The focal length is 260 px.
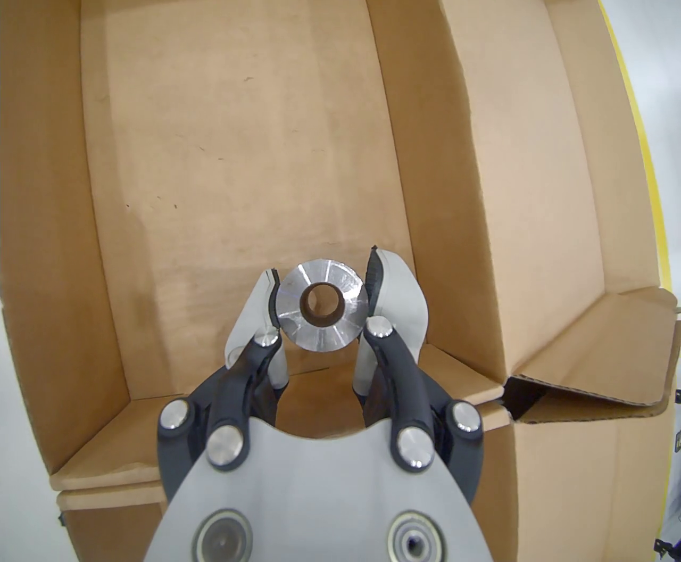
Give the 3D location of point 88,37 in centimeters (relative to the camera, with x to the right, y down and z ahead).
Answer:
(-16.5, -15.7, 14.9)

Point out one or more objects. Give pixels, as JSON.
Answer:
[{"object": "silver metal ring", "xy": [340, 331]}]

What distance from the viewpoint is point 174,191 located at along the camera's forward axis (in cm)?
15.9

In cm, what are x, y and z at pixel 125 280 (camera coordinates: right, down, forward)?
(-13.0, 0.6, 15.5)

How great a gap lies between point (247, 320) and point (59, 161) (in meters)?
0.14

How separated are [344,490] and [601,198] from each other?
1.053 ft

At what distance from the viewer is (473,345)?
13.6cm

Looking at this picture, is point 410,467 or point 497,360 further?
point 497,360

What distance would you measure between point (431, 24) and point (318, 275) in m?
0.14

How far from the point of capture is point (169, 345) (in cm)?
15.9

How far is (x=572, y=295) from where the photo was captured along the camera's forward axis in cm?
16.6

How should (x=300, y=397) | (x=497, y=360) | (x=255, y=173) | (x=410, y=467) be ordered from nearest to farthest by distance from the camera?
(x=410, y=467), (x=497, y=360), (x=300, y=397), (x=255, y=173)

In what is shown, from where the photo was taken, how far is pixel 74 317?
4.90 inches

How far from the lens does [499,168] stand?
0.403 ft

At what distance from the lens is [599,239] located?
0.22 meters

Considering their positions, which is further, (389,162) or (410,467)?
(389,162)

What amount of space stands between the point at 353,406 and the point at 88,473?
0.12 m

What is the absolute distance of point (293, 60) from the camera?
0.17 meters
